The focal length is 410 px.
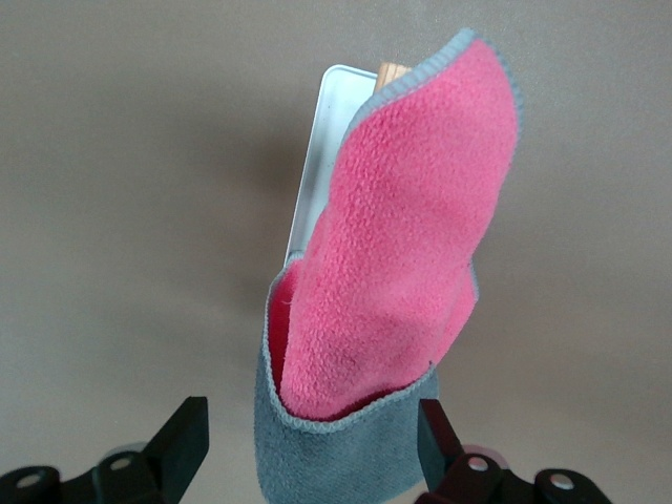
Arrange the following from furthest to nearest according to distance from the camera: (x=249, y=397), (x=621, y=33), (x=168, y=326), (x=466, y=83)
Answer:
1. (x=249, y=397)
2. (x=168, y=326)
3. (x=621, y=33)
4. (x=466, y=83)

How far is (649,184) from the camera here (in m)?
0.254

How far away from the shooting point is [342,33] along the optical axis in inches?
9.14

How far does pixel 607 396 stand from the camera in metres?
0.316

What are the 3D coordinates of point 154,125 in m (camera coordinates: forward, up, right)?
(0.259, 0.084, -0.118)

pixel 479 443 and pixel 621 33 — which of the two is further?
pixel 479 443

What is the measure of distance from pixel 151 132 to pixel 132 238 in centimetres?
7.8

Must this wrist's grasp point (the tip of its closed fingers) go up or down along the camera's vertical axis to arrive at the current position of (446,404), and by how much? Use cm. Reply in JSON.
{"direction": "down", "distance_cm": 5.8}

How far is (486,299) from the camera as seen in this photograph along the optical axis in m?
0.291

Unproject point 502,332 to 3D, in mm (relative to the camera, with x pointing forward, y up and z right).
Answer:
(300, -56, 121)

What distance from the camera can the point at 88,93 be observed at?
0.254 m

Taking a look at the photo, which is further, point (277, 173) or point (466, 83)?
point (277, 173)

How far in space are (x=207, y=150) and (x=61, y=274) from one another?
0.155 metres

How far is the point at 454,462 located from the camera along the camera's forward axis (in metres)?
0.112

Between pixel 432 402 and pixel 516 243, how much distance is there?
0.544ft

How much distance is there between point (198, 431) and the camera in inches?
5.68

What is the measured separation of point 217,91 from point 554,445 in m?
0.376

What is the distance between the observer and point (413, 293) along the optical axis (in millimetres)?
154

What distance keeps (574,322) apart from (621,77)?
16.4 cm

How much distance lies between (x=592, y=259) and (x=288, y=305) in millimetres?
218

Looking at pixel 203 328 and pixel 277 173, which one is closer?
pixel 277 173

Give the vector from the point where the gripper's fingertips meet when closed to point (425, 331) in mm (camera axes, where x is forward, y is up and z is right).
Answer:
(0, 32, 45)

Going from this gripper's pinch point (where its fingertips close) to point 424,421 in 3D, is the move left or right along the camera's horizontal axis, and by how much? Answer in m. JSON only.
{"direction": "right", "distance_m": 0.039}

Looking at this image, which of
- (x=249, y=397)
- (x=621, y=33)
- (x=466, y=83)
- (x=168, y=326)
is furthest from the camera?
(x=249, y=397)

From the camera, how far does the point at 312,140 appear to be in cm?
25.4

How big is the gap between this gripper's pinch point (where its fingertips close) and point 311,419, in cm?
0.6

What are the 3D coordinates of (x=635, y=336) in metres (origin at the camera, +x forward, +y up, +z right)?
(0.295, -0.059, 0.217)
